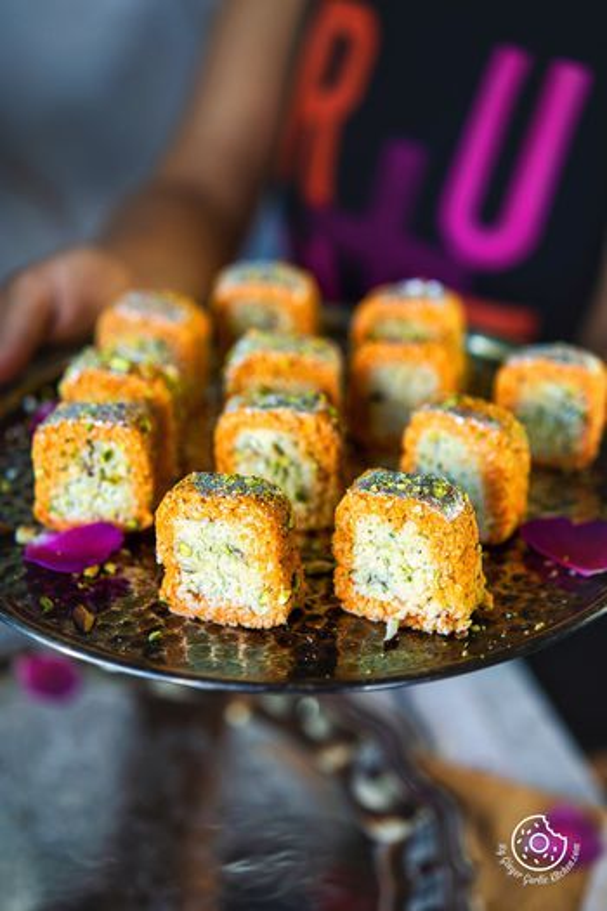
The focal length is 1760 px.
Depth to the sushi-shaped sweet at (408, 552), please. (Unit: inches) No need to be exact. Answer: 15 inches.
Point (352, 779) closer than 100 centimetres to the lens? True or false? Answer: True.
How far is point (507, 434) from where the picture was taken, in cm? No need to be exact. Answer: 41 centimetres.
